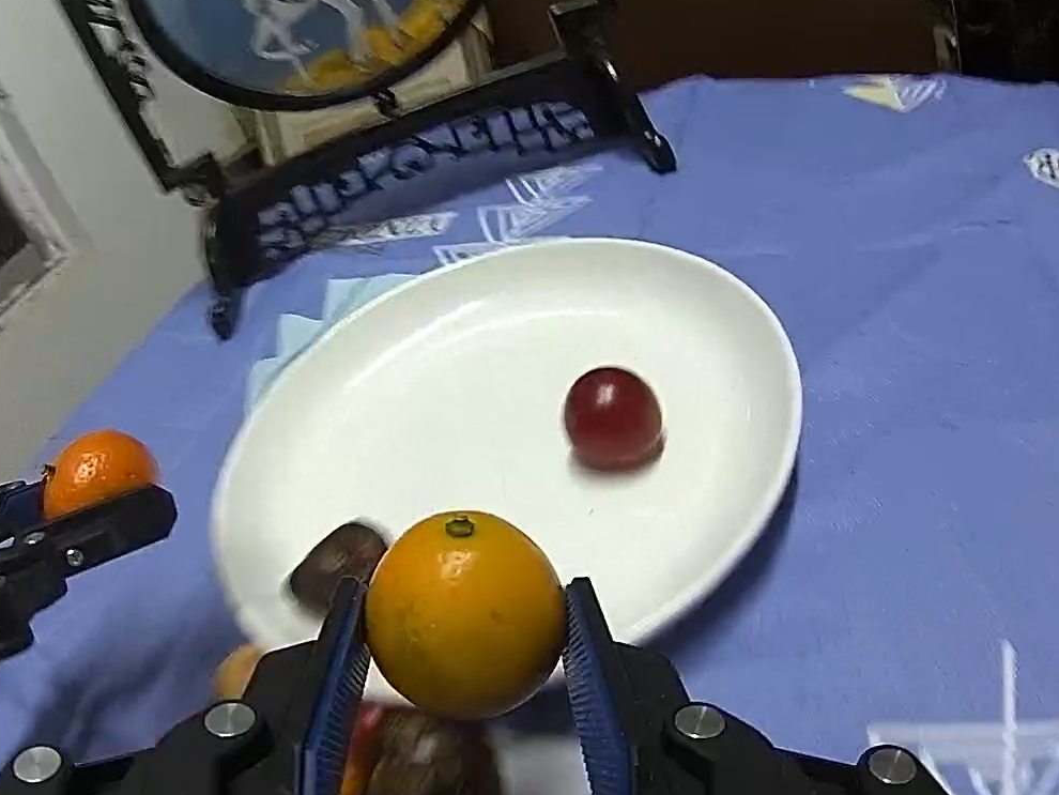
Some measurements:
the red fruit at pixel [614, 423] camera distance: 239 millimeters.
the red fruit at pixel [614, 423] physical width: 36 millimeters.
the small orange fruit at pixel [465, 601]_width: 36 millimeters.
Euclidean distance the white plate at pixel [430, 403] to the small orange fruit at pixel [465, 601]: 237 millimeters.
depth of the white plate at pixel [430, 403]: 336 millimeters.
